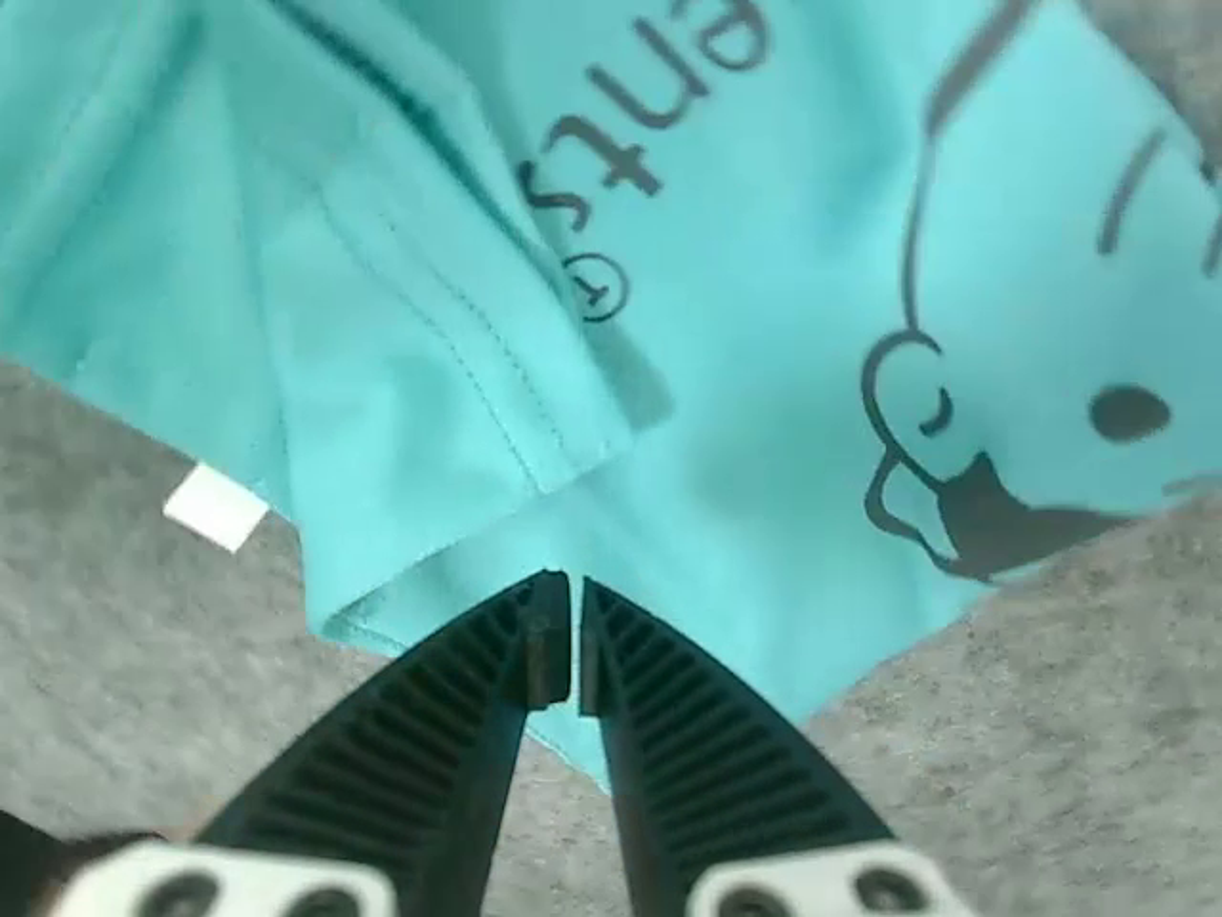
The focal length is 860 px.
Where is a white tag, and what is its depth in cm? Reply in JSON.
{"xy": [214, 509], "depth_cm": 19.0}
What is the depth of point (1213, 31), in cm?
13.1
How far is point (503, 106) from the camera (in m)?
0.149
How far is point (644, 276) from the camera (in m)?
0.162
